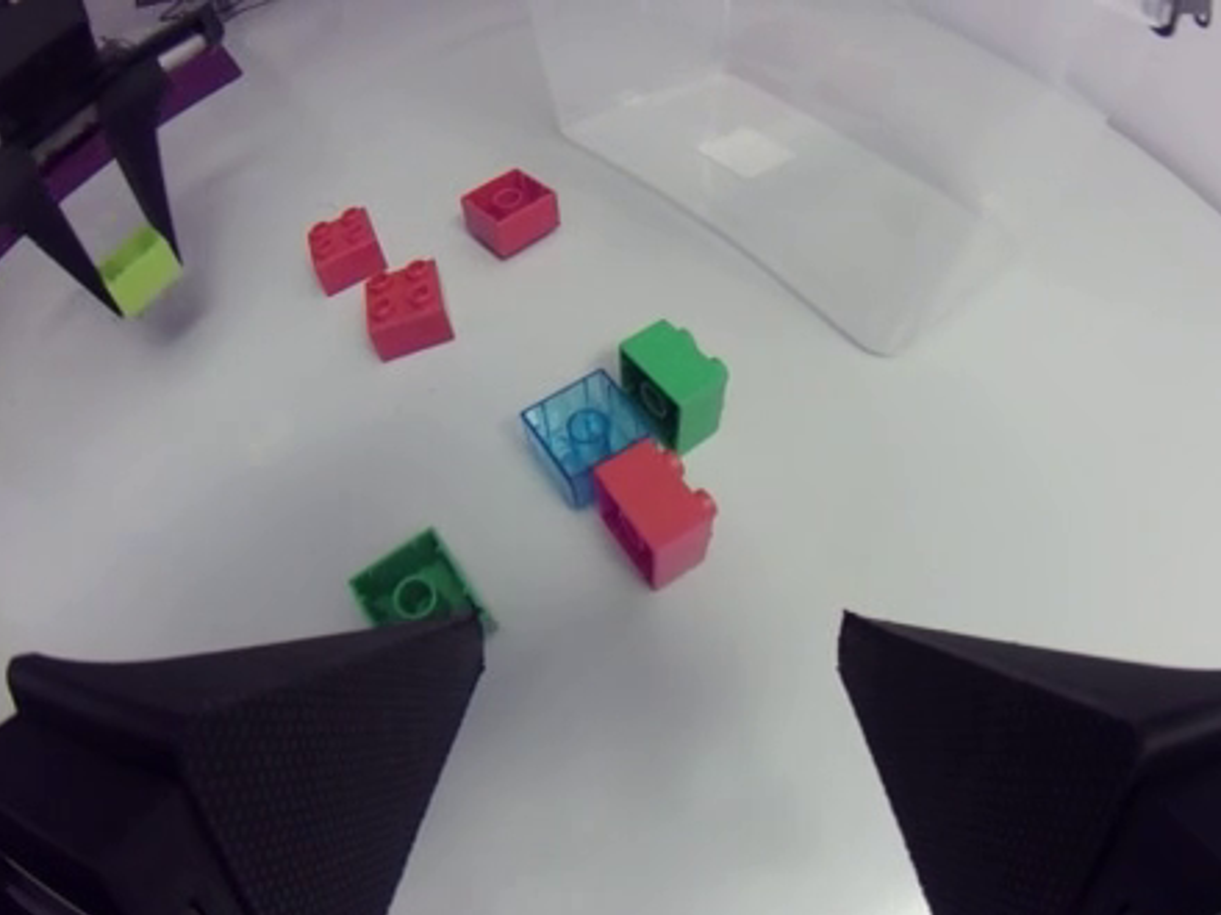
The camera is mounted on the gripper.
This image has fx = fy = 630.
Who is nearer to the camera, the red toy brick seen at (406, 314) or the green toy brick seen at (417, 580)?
It looks like the green toy brick is nearer.
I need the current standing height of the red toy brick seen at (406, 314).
It stands 2.3 cm high.
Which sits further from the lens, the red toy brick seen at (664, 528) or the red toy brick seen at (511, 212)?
Farther: the red toy brick seen at (511, 212)
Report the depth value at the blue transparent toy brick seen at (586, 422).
It's roughly 19.6 cm from the lens.
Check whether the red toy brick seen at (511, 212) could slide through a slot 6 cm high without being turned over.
Yep
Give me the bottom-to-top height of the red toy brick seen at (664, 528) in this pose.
It's 3.2 cm tall.
